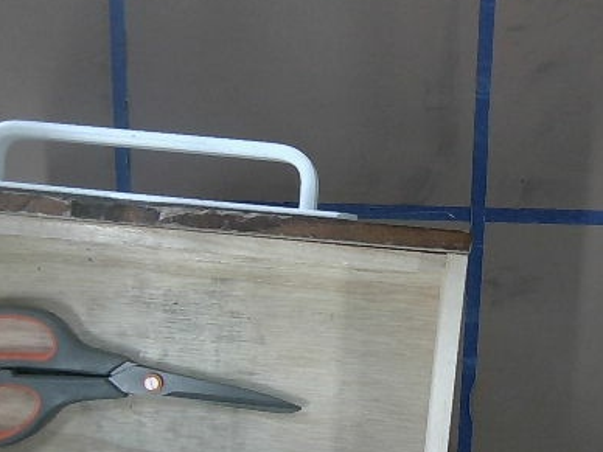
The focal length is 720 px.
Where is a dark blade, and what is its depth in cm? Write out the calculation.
Position in the image: (137, 379)
Opposite edges: (111, 374), (287, 412)
Apparent span = √((287 − 111)² + (412 − 374)²) = 180 px
True span ≈ 9.5 cm
Distance from the camera = focal length × true span ÷ apparent span = 720 × 9.5 ÷ 180 = 38.0 cm
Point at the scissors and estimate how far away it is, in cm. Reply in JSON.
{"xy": [47, 372], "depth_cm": 38.1}
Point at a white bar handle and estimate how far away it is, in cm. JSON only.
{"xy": [2, 134], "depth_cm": 34.6}
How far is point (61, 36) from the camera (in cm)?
47.6
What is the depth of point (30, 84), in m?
0.483
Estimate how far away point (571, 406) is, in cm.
51.5
